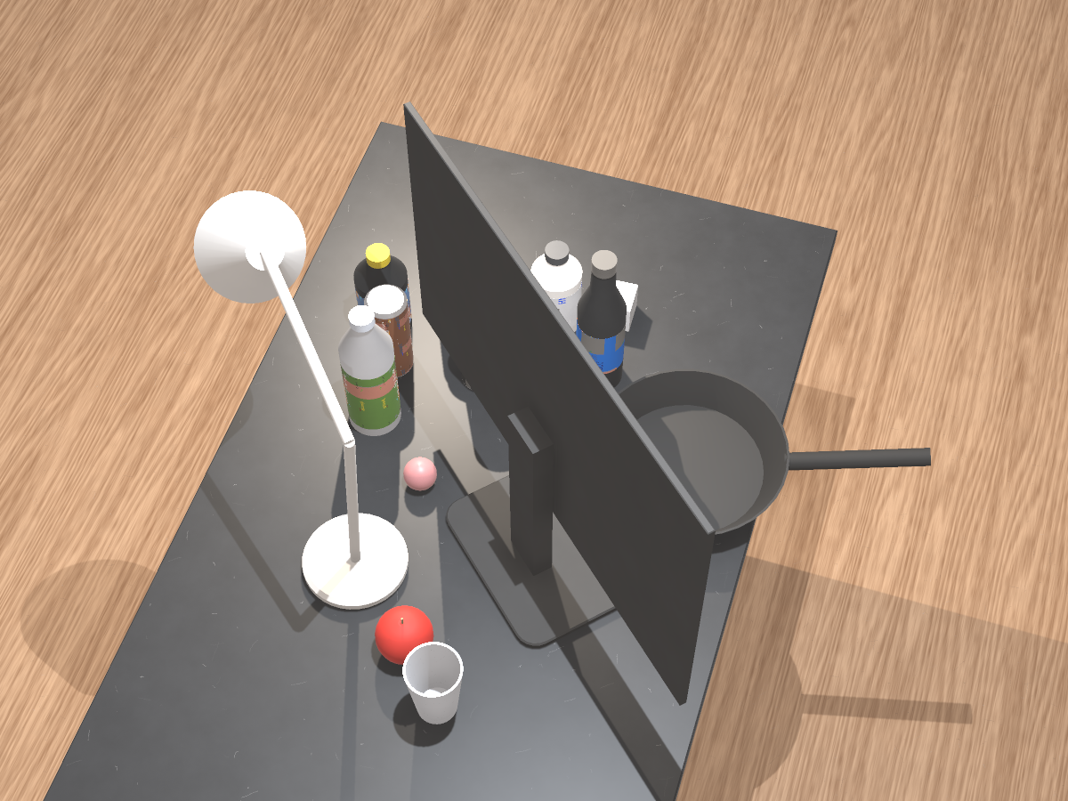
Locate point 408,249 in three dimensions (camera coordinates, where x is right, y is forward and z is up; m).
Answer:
(-0.169, 2.332, 0.203)

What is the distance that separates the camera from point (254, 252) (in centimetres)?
176.2

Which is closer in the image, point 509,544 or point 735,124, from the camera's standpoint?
point 509,544

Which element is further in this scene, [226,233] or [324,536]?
[324,536]

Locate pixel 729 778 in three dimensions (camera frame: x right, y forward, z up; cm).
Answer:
(30.9, 274.3, -59.7)

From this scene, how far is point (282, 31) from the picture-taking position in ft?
12.049

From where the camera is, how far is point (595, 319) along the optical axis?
208.2cm

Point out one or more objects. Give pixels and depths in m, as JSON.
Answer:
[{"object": "pan", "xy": [732, 443], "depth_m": 2.154}, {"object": "monitor", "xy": [553, 446], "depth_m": 1.830}]

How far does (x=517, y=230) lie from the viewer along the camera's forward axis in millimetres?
2350

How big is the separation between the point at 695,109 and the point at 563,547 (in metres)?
1.695

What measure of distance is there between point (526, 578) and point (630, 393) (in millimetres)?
278

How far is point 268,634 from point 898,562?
1.325m

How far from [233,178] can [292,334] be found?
1273mm

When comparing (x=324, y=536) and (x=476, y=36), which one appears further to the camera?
(x=476, y=36)

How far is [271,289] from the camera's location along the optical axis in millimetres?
1831

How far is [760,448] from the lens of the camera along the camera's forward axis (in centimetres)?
214.6

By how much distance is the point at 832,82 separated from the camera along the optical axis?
11.767ft

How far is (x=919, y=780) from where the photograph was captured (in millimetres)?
2740
